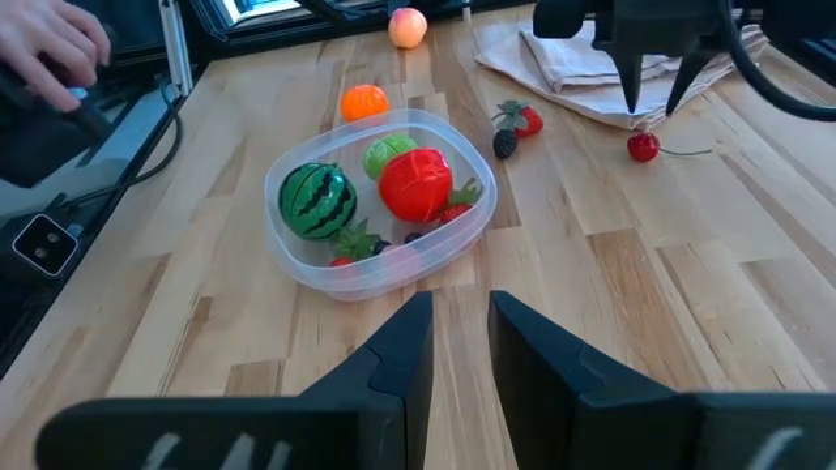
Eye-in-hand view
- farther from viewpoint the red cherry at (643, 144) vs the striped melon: The red cherry
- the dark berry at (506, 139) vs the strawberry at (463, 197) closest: The strawberry
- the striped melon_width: 54 mm
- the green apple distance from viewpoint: 355 mm
